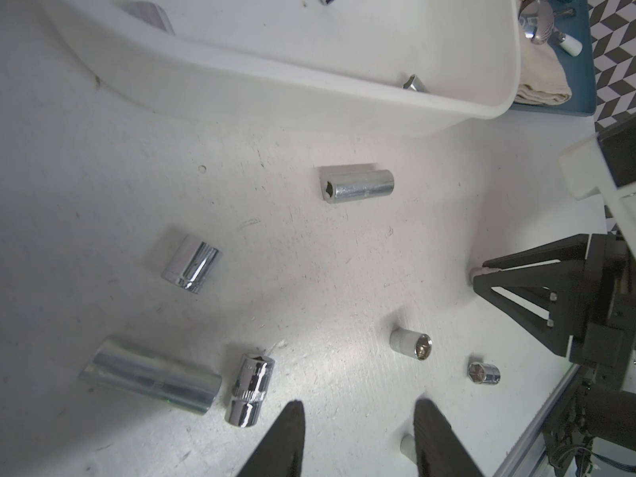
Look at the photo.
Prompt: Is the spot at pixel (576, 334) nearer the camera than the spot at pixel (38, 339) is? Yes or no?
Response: No.

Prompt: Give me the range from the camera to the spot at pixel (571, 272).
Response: ~15.8 cm.

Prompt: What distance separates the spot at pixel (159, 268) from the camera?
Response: ~12.8 cm.

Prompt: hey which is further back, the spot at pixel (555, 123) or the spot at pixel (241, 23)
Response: The spot at pixel (555, 123).

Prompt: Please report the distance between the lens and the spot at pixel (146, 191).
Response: ~12.8 cm.

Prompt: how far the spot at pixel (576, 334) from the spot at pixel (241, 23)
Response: ~27.2 cm.

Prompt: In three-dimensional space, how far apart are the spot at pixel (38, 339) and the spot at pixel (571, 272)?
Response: ~27.4 cm.

